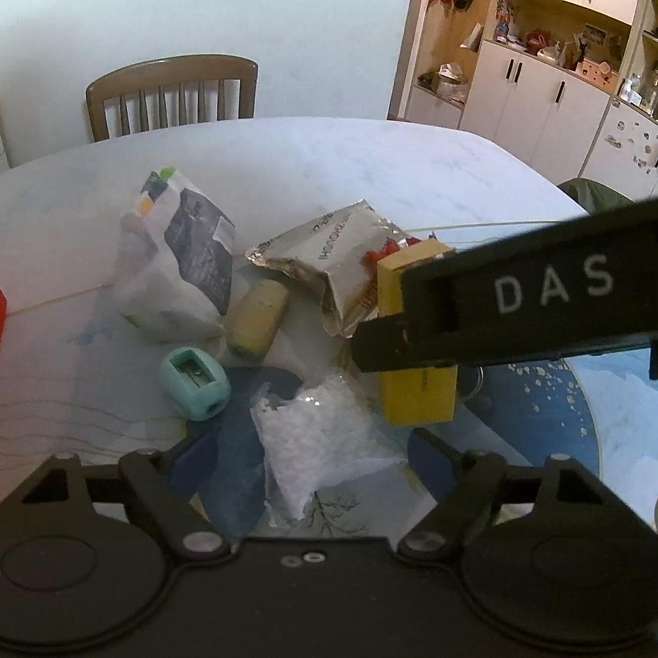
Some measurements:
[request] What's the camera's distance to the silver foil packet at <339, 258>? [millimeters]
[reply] 202 mm
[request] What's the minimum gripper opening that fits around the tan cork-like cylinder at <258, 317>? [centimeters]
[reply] 2.7 cm
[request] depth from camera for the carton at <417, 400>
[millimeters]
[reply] 158 mm
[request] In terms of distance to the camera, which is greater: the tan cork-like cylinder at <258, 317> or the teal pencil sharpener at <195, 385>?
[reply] the tan cork-like cylinder
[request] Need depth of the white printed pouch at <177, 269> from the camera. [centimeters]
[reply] 16.4 cm
